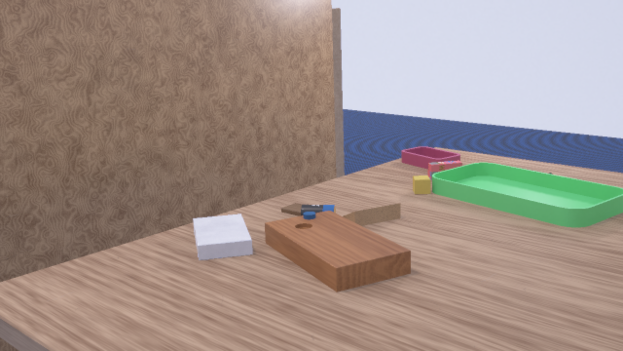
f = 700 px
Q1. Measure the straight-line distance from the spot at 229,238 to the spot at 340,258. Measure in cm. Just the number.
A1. 18.2

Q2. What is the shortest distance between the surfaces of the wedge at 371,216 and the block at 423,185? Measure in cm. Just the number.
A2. 10.1

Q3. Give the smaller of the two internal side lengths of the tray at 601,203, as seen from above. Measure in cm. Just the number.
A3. 14.7

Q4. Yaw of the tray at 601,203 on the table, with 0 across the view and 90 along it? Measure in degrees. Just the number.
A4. 52

